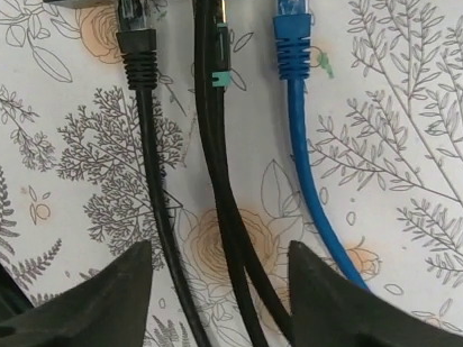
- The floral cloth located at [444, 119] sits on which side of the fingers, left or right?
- Right.
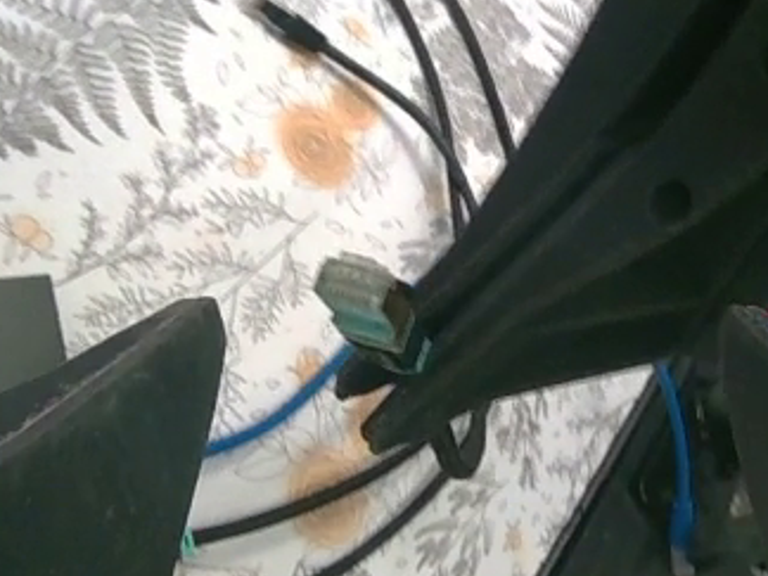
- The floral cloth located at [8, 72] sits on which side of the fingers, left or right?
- Left.
